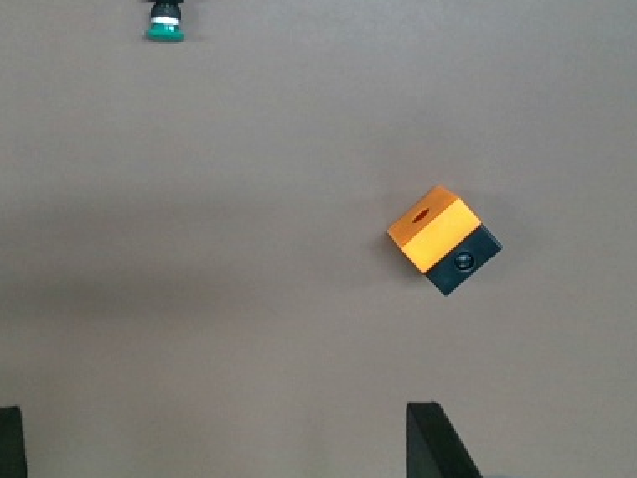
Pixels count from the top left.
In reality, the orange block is 7.2 cm wide.
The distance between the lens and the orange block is 59.6 cm.
